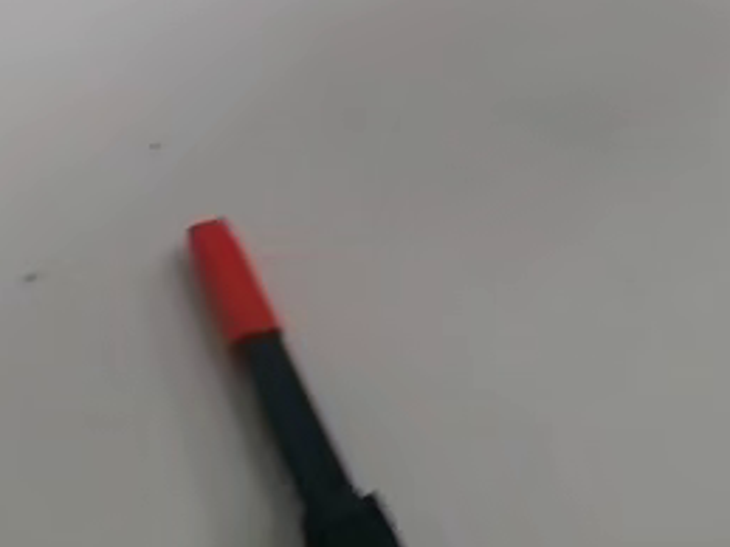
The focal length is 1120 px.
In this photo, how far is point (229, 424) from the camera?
0.642ft

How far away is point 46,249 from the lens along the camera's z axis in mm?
224

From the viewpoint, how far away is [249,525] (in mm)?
183

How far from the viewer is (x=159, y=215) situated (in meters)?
0.23

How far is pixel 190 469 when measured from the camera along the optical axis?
189 mm

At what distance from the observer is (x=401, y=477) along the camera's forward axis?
0.19m

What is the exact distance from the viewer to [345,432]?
0.639 feet

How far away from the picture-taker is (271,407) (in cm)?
19.2

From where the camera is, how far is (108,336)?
0.685 ft
